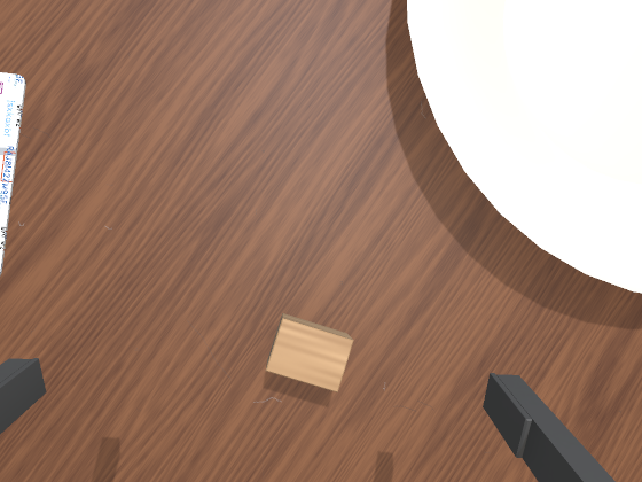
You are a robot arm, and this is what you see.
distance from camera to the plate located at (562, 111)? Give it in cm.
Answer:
16.6 cm.
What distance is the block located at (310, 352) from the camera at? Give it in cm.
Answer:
13.3 cm.
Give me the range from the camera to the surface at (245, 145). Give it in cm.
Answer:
15.3 cm.
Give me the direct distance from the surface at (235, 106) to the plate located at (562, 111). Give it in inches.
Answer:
5.9 in.
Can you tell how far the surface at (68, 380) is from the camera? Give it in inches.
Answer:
5.4 in.
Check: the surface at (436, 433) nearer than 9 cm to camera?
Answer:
No.
